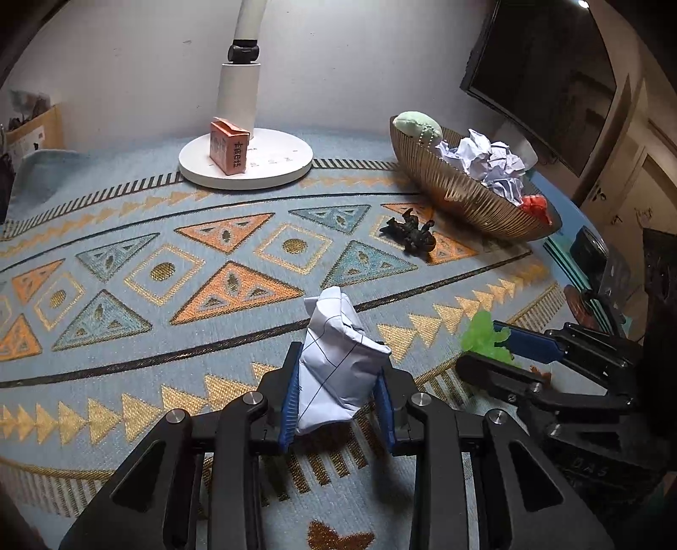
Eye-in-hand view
camera range to the point at (x=268, y=253) (inches): 7.2
distance from camera to the point at (x=498, y=196) (inches): 7.4
the point at (x=481, y=325) observed depth (inches): 5.7
more distant of the point at (x=267, y=386) / the point at (x=511, y=175): point at (x=511, y=175)
the point at (x=370, y=94) depth value (inches): 13.7
